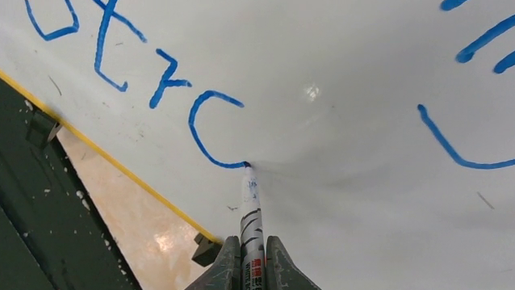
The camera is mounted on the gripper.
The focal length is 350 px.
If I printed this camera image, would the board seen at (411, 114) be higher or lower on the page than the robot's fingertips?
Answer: higher
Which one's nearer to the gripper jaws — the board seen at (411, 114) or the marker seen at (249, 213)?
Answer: marker
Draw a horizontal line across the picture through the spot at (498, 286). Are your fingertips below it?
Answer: no
